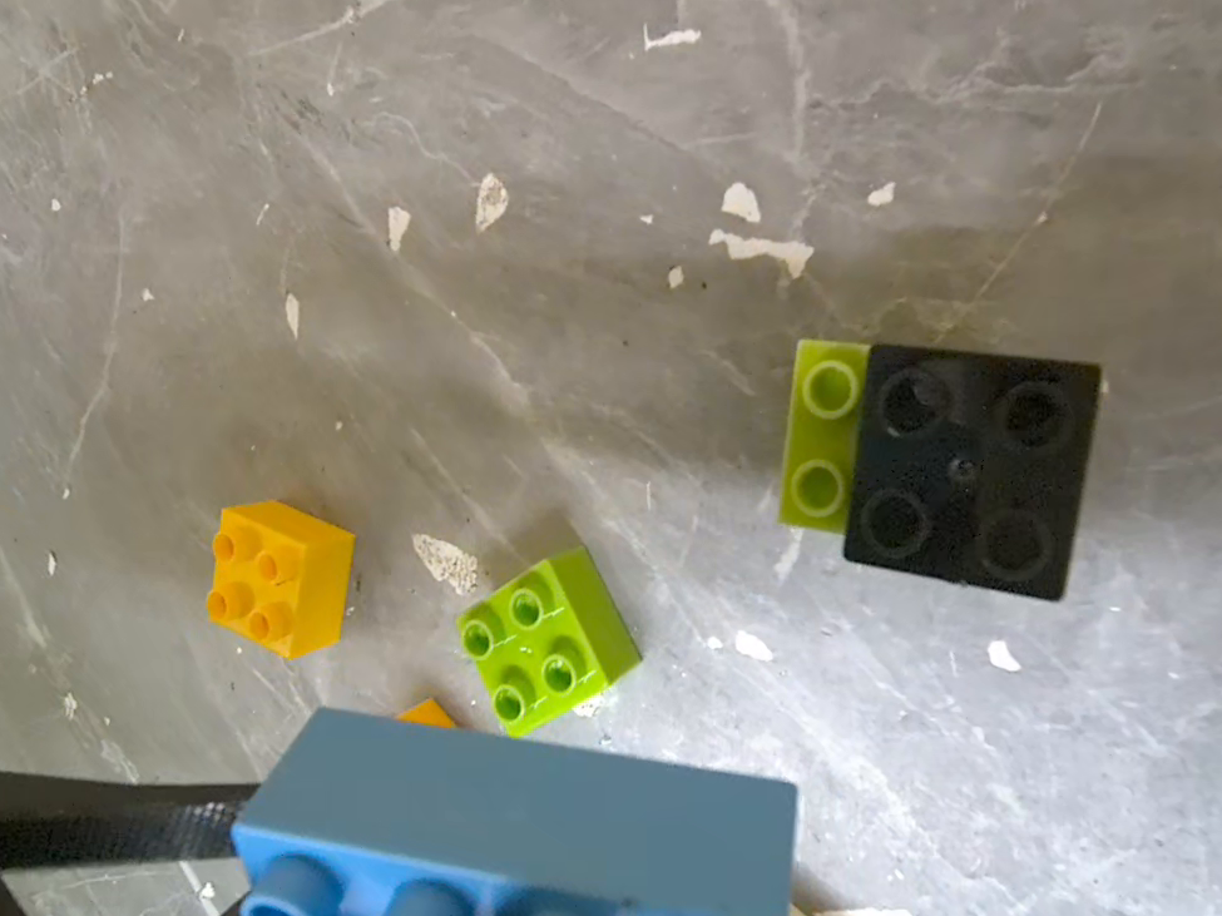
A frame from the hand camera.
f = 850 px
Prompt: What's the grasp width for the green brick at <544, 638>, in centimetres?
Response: 3.6 centimetres

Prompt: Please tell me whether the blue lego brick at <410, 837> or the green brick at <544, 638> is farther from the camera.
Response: The green brick

